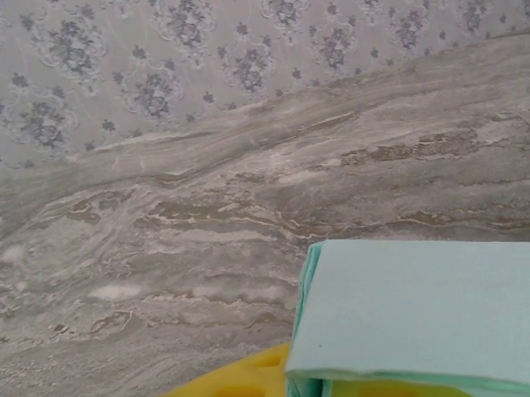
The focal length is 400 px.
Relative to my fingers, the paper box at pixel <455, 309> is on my right.
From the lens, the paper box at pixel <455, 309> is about 6.1 centimetres away.
